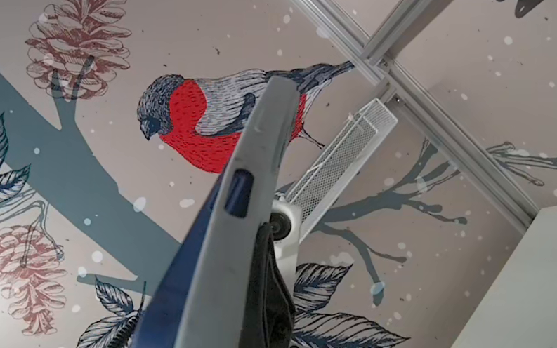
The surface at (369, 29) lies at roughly 87 cm from the camera.
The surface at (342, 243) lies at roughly 85 cm from the camera.
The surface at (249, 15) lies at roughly 88 cm from the camera.
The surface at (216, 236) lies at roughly 11 cm from the camera.
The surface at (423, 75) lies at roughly 87 cm from the camera.
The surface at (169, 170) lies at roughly 81 cm from the camera.
